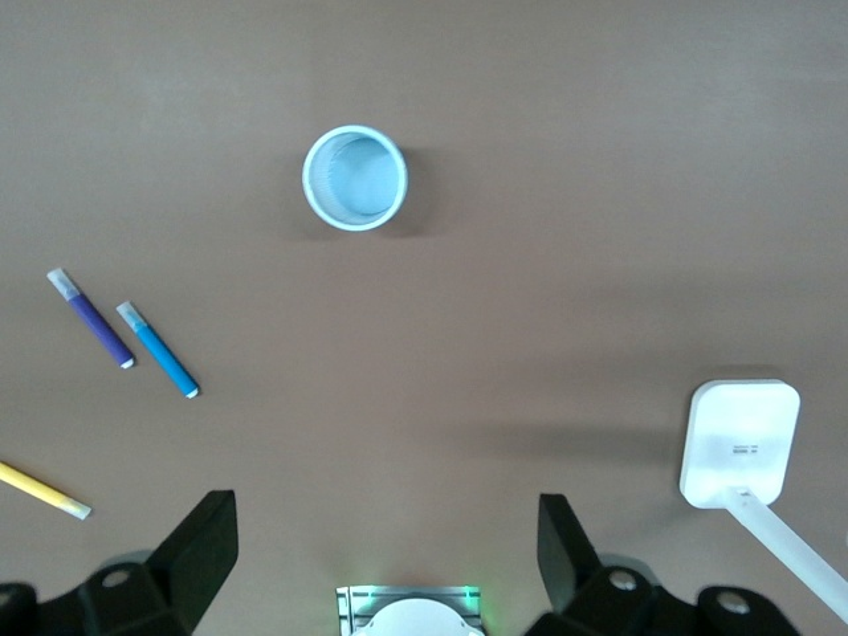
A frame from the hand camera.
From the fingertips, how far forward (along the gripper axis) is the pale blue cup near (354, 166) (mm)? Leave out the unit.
391

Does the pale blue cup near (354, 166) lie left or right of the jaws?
left

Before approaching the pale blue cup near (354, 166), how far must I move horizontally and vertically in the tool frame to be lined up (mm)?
left 61, then up 175

